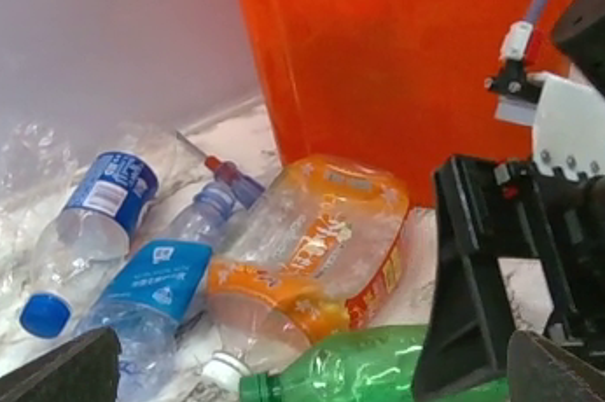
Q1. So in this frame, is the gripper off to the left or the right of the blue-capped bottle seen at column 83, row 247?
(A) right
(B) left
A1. (A)

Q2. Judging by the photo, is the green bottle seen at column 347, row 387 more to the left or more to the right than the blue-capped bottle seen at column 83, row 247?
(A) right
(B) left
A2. (A)

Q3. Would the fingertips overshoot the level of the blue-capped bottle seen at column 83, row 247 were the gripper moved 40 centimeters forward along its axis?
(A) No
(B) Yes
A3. (B)

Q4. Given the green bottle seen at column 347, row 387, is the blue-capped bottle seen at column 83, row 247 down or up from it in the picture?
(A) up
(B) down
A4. (A)

